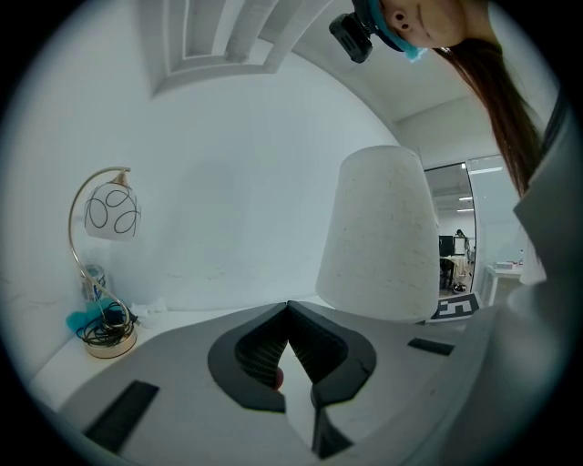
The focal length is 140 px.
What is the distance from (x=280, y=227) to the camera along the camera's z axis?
53.9cm

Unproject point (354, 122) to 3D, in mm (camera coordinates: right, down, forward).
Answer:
(505, -881, 854)

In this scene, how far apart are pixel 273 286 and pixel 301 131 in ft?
2.410

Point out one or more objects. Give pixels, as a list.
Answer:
- lamp [383,237]

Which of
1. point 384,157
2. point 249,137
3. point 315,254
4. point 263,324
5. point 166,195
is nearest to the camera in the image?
point 263,324

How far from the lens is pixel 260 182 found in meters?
0.496

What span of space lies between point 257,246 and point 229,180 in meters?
0.256

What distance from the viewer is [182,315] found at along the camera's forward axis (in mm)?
345

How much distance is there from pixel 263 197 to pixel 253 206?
5.4 cm

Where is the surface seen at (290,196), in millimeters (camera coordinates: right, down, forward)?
(-3, -156, 561)

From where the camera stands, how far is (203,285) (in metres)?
0.399

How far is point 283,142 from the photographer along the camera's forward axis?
0.546 meters

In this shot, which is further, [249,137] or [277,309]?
[249,137]

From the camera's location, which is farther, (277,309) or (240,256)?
(240,256)

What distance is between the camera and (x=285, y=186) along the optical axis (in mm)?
550

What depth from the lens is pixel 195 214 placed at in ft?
1.277

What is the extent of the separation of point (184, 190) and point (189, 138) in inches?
7.82

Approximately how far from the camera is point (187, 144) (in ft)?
1.188
